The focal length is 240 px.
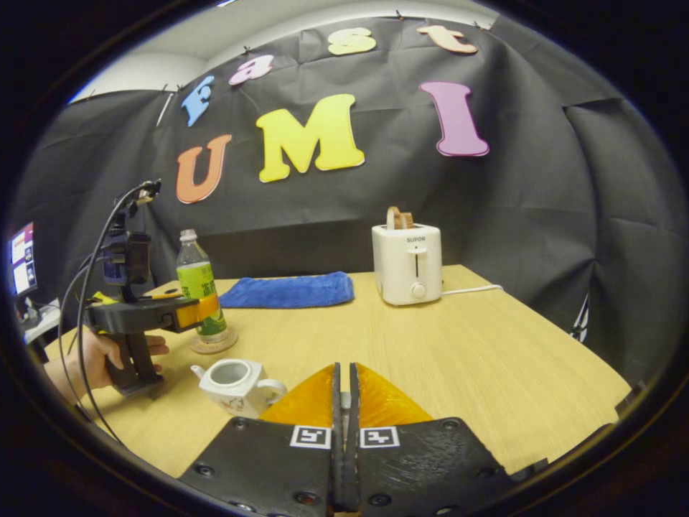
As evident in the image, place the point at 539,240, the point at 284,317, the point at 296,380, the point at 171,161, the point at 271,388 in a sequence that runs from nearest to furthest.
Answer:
the point at 271,388
the point at 296,380
the point at 284,317
the point at 539,240
the point at 171,161

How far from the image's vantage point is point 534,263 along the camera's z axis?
513mm

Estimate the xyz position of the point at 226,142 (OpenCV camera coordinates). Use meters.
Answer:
(-0.467, -0.522, 0.704)

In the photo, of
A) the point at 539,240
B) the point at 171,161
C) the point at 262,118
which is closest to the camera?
the point at 539,240

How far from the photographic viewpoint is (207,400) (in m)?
0.181

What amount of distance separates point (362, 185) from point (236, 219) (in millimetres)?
447

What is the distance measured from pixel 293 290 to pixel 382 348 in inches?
12.09

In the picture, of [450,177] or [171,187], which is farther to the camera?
[171,187]

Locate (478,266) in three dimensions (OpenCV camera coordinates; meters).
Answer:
(0.401, 0.026, 0.602)

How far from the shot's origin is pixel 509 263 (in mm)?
551

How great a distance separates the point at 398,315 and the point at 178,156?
3.848ft

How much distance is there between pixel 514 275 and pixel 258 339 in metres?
0.694

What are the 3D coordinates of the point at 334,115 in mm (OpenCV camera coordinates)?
(-34, -515, 591)

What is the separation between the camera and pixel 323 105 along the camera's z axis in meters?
0.591

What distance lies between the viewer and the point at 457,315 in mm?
356

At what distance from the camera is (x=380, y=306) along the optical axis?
0.445 meters

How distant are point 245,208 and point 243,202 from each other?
25 millimetres

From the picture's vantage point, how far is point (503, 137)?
0.451 meters

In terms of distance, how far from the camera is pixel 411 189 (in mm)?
584

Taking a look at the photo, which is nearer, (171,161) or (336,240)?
(336,240)

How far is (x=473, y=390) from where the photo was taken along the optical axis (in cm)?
17.3

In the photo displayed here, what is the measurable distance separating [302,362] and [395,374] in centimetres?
12.3

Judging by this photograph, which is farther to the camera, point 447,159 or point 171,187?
point 171,187
